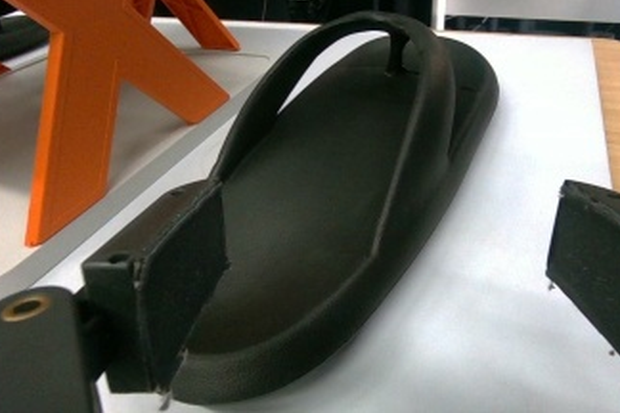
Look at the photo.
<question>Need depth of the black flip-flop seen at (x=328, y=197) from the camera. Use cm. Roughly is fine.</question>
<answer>Roughly 18 centimetres</answer>
